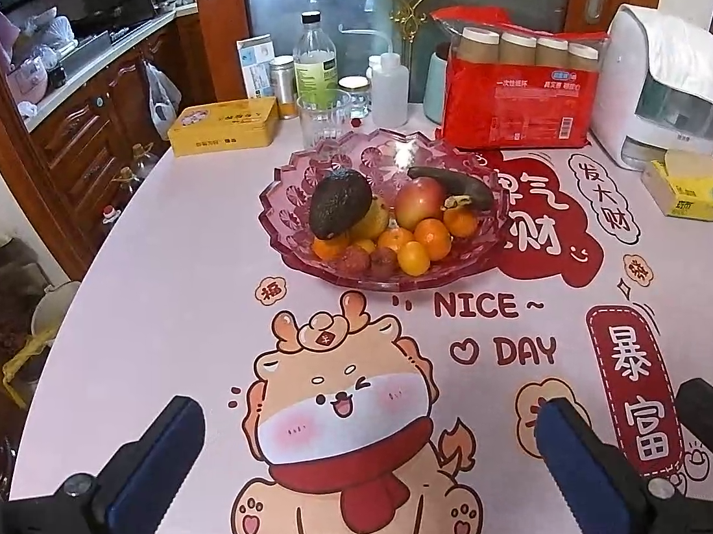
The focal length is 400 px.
Estimate the dark avocado at pixel x=340, y=201's real width, not how big it looks in the image.
52 mm.

Please work out how wide the red apple at pixel x=420, y=201 is.
63 mm.

Which one's further back, the dark avocado at pixel x=340, y=201 or the white appliance?
The white appliance.

